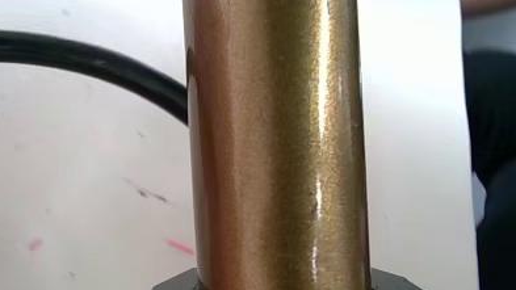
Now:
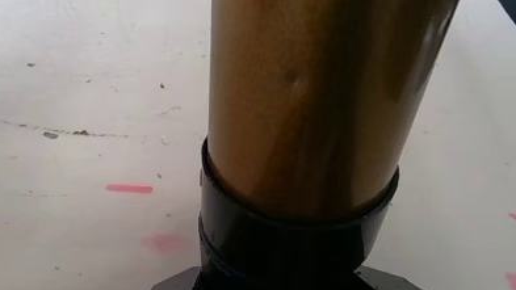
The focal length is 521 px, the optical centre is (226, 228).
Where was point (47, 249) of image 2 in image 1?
[125, 268]
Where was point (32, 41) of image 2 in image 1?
[146, 118]
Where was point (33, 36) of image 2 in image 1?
[147, 114]
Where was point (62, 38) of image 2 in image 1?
[165, 122]
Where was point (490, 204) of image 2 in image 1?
out of view
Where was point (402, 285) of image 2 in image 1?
on the gripper
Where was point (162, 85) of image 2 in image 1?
hidden
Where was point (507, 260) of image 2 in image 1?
out of view
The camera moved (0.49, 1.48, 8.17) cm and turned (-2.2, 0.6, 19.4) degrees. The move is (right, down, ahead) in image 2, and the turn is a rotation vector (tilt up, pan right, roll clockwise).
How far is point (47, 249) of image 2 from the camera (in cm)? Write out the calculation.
In image 1: (125, 268)
Lens distortion: small
With the camera's turn undone = (125, 268) rotated by (2.2, -0.6, -19.4) degrees = (135, 280)
Parallax in x = 135 - 47 = 88 px
Pixels from centre = 135 - 226 = -91 px
Depth = (focal length * move right - pixels from centre * move ahead) / parallax = (521 * 0.49 - (-91) * 8.17) / 88 = (255.29 - (-743.47)) / 88 = 998.76 / 88 = 11.3 cm
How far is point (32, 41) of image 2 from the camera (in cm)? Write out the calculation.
In image 1: (146, 118)
Lens distortion: small
With the camera's turn undone = (146, 118) rotated by (2.2, -0.6, -19.4) degrees = (104, 131)
Parallax in y = 131 - 41 = 90 px
Pixels from centre = 131 - 228 = -97 px
Depth = (focal length * move down - pixels from centre * move ahead) / parallax = (521 * 1.48 - (-97) * 8.17) / 90 = (771.08 - (-792.49)) / 90 = 1563.57 / 90 = 17.4 cm
